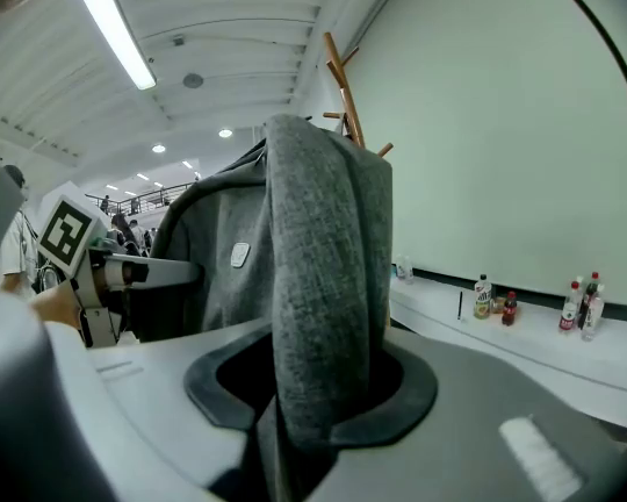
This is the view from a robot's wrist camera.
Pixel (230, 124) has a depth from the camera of 2.06 m.
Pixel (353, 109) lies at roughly 0.43 m from the camera.
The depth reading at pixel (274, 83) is 1.67 m.
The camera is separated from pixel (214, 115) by 1.91 m.
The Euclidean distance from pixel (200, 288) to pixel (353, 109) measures 0.59 m.
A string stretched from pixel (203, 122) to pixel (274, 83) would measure 1.17 m.
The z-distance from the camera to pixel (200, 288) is 0.17 m.
